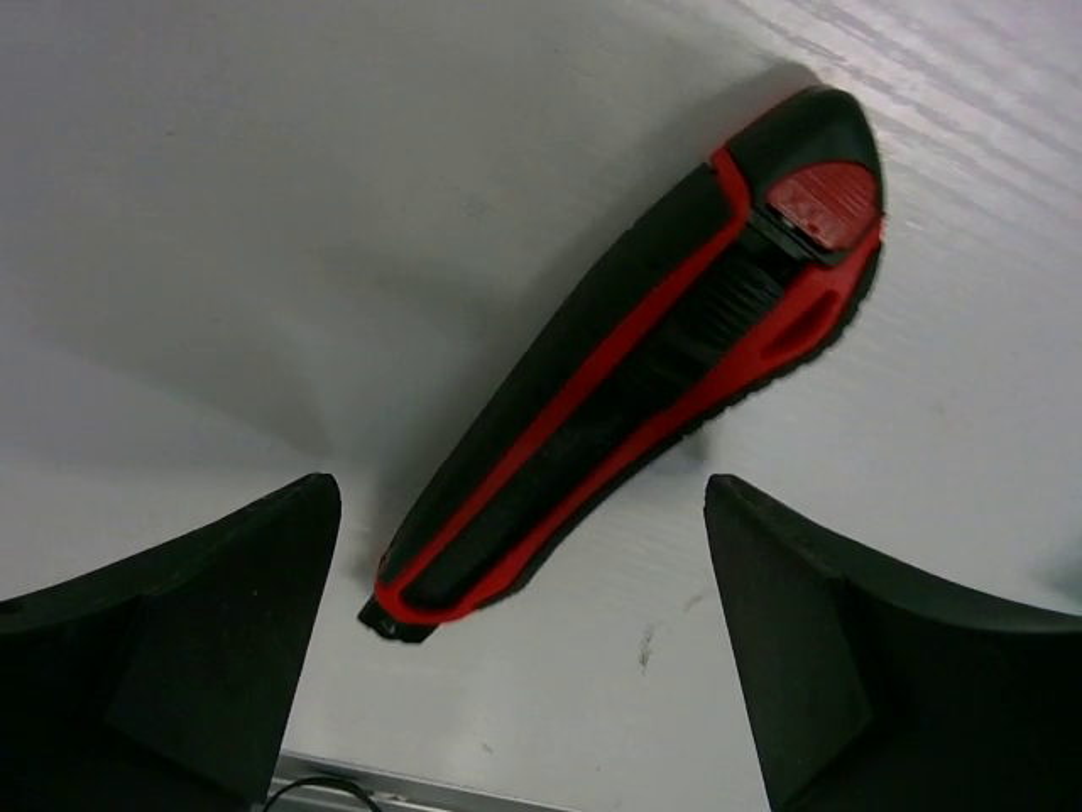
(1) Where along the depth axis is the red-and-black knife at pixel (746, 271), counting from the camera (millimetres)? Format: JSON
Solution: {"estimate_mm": 109}
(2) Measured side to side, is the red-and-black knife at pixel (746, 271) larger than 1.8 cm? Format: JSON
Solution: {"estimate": true}
